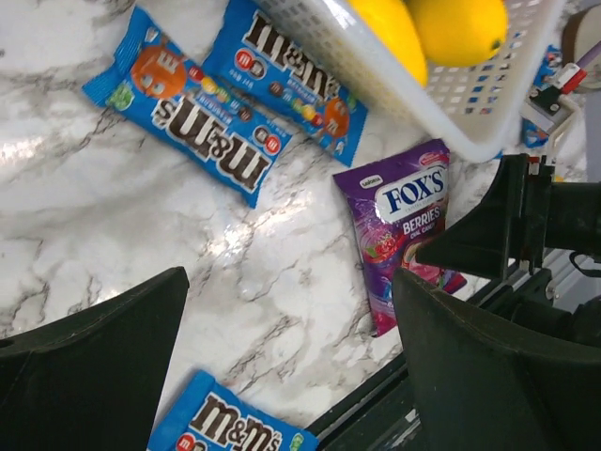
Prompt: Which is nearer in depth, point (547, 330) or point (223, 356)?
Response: point (223, 356)

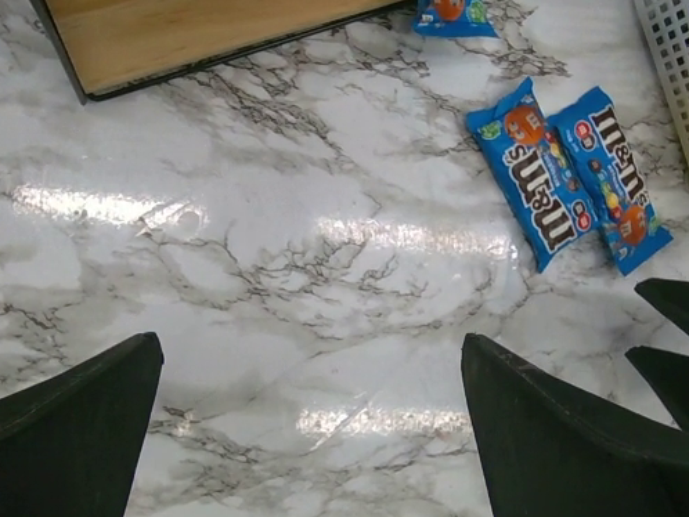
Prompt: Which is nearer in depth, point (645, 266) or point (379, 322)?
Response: point (379, 322)

